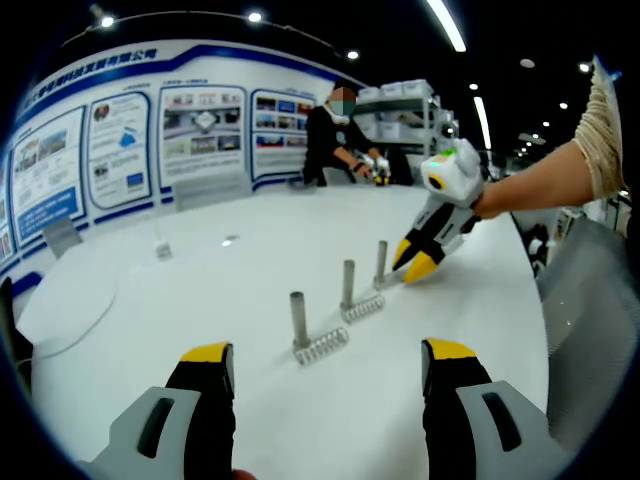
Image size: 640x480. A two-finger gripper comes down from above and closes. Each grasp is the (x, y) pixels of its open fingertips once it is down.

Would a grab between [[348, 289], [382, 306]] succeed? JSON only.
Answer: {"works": false, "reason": "finger_hits_object"}

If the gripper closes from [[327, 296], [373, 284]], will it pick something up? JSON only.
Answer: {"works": true}

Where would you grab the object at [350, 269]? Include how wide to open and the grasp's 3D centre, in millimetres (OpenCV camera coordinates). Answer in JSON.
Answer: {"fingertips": [[337, 293], [364, 286]], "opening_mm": 34, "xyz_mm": [30, 48, 225]}

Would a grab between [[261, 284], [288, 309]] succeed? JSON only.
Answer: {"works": false, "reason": "misses"}

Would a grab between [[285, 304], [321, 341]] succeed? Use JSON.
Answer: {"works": true}

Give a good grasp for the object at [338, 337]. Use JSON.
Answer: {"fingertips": [[286, 335], [319, 322]]}

